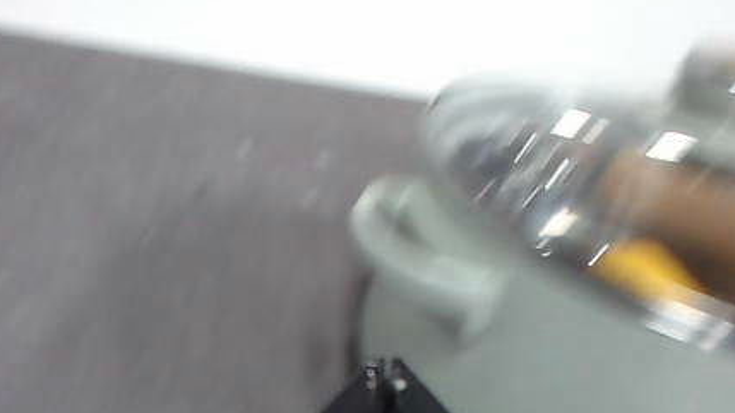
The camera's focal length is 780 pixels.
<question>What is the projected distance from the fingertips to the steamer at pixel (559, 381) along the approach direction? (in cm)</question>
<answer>about 11.6 cm</answer>
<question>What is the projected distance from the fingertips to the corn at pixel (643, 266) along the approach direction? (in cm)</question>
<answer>about 24.7 cm</answer>
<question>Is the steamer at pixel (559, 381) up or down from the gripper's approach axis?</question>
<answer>down</answer>
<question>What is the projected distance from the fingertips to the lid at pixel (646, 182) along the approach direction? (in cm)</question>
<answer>about 28.4 cm</answer>
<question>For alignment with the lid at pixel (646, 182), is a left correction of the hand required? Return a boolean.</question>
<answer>false</answer>
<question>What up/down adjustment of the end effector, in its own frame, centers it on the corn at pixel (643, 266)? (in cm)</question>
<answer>down: 8.5 cm</answer>
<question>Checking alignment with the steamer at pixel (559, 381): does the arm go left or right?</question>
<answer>right</answer>
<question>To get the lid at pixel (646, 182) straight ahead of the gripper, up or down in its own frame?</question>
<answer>down</answer>
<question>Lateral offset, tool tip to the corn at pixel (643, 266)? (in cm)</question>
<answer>right: 13.1 cm</answer>
